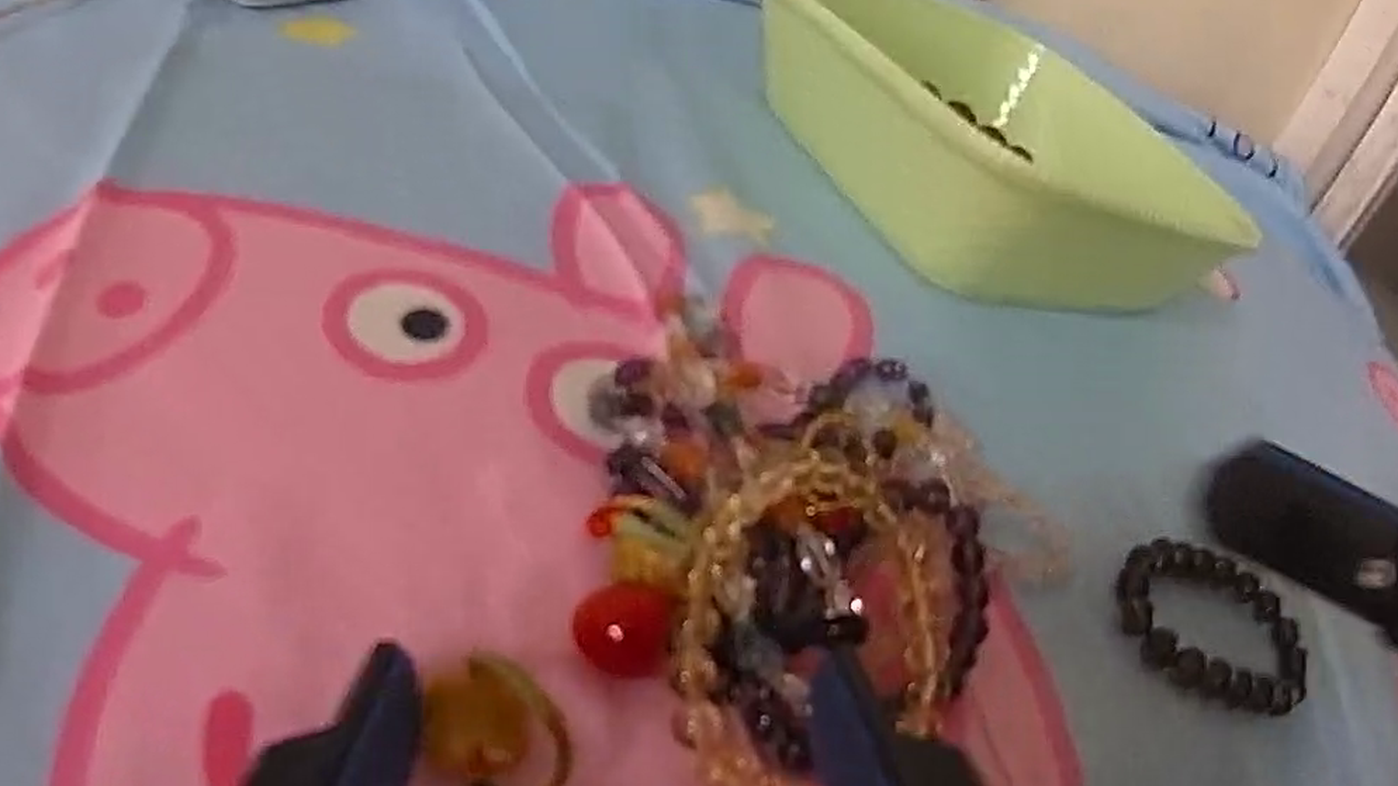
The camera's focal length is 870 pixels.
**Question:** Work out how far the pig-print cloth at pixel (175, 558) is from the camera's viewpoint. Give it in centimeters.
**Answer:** Depth: 12.9cm.

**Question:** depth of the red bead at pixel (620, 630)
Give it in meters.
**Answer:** About 0.135m.

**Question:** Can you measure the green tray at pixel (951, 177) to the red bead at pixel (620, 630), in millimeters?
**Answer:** Roughly 161mm in a straight line.

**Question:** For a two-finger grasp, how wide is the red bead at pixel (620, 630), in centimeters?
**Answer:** My estimate is 1.6cm.

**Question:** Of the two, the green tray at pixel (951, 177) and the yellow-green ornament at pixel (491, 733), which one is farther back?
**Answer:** The green tray is further away.

